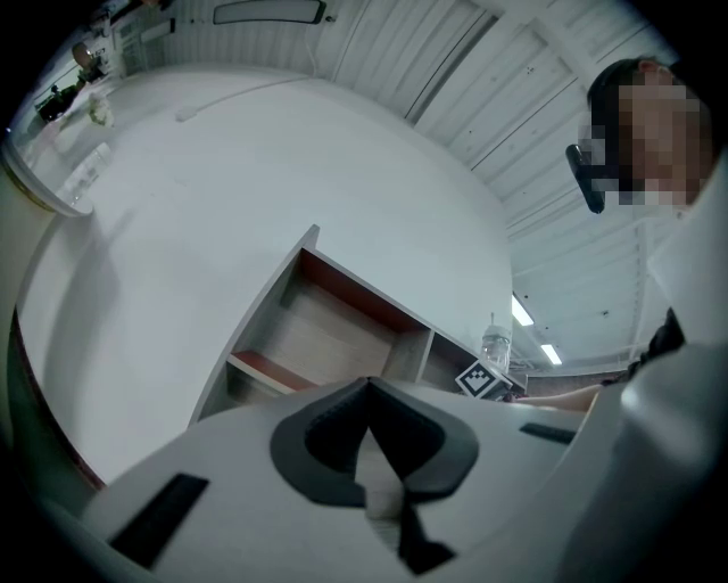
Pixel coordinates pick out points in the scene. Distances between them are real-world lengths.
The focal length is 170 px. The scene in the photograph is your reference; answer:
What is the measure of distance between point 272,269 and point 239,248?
0.331 feet

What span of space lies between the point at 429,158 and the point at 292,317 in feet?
3.867

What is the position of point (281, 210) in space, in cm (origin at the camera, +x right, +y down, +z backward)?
(-23.2, -23.1, -42.4)

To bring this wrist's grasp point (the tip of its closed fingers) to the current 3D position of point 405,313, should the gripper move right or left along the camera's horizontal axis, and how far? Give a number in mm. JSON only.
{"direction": "right", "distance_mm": 74}

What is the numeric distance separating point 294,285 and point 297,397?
1.110ft

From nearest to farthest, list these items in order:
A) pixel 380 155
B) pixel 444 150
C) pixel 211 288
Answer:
pixel 211 288, pixel 380 155, pixel 444 150

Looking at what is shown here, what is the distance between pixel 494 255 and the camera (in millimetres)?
829

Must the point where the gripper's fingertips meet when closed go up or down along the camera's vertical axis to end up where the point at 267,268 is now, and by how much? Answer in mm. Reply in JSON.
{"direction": "up", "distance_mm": 112}

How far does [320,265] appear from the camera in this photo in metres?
0.314

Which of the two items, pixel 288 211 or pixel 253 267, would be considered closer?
pixel 253 267

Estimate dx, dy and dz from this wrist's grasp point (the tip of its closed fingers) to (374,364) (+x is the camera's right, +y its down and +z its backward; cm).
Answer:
(1.7, 12.7, -30.0)

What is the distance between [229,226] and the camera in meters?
0.356

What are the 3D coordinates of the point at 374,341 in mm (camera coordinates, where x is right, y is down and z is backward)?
(25, 123, -426)

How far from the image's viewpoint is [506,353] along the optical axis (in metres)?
0.450

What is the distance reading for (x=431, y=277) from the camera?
568mm

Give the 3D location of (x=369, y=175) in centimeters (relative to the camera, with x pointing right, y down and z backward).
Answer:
(1.6, -46.0, -59.8)

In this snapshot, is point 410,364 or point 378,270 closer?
point 410,364

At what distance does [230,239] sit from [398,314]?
0.441 m

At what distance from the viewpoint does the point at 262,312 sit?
26.4cm

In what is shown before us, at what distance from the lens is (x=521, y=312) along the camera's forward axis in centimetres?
171.7

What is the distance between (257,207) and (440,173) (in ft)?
3.317

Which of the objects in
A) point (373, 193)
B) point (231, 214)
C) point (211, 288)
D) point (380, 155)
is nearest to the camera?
point (211, 288)

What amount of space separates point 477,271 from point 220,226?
954mm

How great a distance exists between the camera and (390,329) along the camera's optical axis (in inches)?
17.71

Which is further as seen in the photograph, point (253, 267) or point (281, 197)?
point (281, 197)

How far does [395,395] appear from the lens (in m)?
0.080

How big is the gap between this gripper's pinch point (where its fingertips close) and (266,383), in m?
0.192
